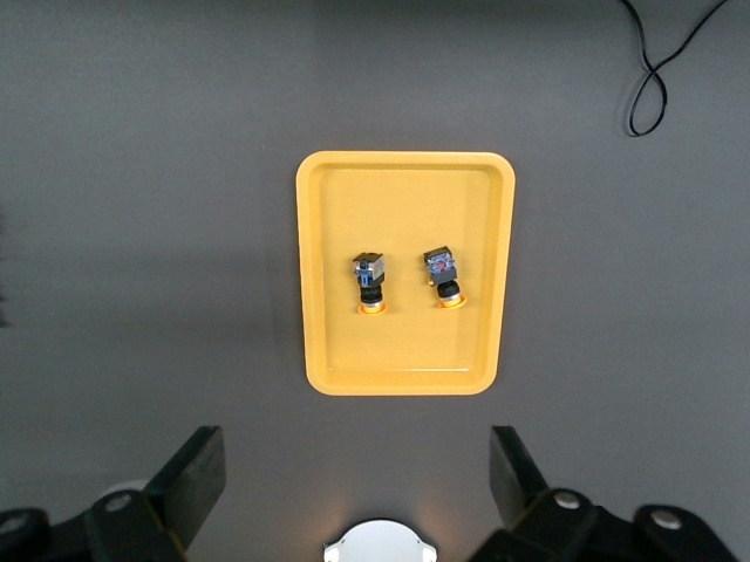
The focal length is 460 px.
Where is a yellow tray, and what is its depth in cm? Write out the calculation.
Pixel: (404, 377)
Edges: (405, 151), (405, 395)
Apparent size = 395 − 151 = 244 px
True size ≈ 33.4 cm
Depth = focal length × true size ÷ apparent size = 460 × 33.4 ÷ 244 = 63.0 cm
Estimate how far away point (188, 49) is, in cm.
52.5
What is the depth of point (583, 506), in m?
0.101
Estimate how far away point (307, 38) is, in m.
0.522
